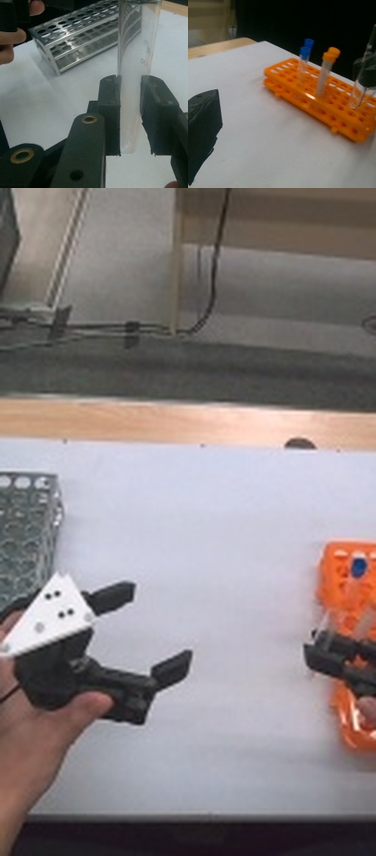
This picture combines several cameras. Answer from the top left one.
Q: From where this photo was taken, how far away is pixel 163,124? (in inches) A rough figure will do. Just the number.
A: 3
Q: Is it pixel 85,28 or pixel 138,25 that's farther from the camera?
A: pixel 85,28
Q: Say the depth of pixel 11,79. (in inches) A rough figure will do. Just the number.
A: 17
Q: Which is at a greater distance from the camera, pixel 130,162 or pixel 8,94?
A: pixel 8,94
